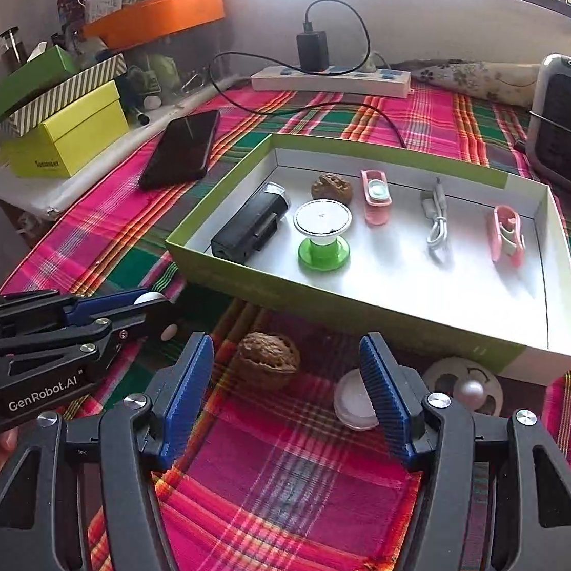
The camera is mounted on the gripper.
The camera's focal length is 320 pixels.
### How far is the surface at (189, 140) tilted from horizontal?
3 deg

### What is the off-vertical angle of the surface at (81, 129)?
3 deg

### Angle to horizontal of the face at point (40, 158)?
89 deg

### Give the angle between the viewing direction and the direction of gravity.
38 deg

